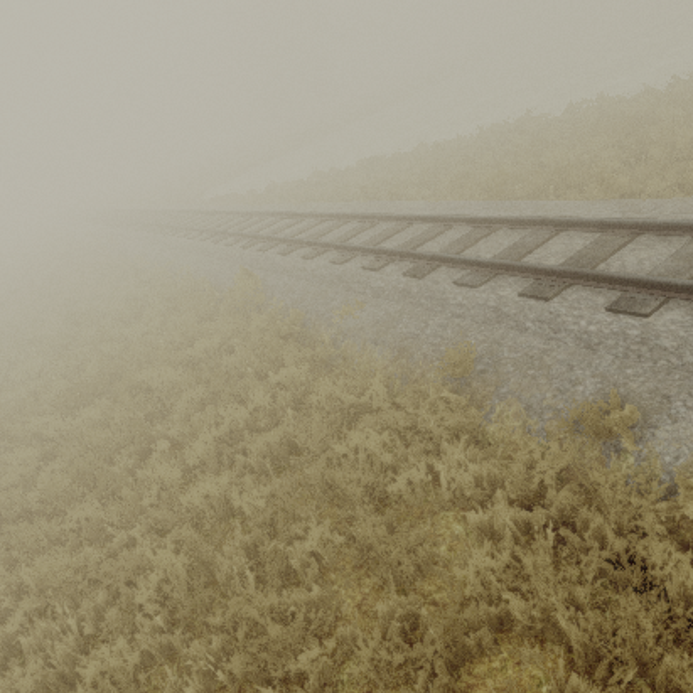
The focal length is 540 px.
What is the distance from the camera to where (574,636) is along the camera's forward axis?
12.5 ft

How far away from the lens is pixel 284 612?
14.7ft

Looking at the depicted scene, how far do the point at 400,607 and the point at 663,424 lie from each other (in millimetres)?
2742

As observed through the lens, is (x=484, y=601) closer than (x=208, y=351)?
Yes

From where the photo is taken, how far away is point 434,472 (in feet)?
19.7

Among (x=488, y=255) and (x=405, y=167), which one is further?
(x=405, y=167)

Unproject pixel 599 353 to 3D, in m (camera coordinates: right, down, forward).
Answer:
(2.71, 0.05, 5.96)

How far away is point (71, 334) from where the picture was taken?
13.8 metres

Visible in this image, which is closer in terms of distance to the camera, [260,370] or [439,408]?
[439,408]

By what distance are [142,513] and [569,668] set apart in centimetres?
493

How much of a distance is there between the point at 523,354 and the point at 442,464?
172 centimetres

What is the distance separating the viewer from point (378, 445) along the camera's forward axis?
5851 mm

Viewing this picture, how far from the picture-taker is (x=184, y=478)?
24.4 feet

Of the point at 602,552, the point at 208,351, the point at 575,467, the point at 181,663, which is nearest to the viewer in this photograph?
the point at 602,552

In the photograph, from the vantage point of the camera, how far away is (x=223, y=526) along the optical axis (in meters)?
5.78

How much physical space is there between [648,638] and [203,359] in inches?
313

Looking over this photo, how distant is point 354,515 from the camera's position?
5.51m

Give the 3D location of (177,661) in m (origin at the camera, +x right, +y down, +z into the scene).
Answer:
(-1.52, 2.80, 5.00)

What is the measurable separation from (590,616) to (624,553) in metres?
0.67

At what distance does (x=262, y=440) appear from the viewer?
6747 millimetres

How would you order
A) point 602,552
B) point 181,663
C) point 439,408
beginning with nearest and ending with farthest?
1. point 602,552
2. point 181,663
3. point 439,408

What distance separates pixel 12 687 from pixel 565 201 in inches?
423
